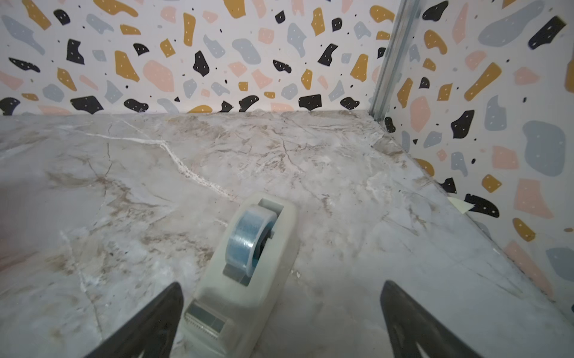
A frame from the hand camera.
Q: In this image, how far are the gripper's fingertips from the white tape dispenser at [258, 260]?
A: It's 58 mm.
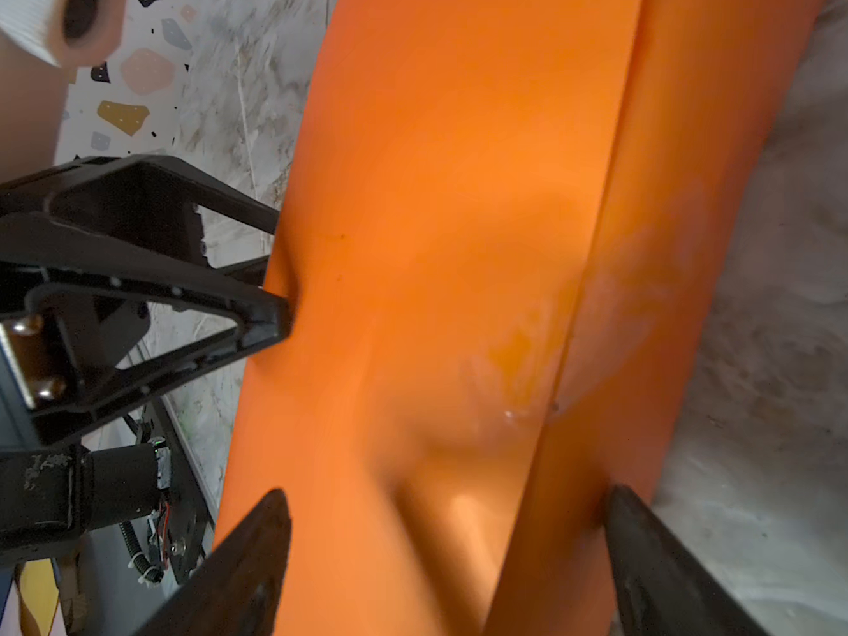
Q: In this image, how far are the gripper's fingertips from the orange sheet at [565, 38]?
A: It's 94 mm.
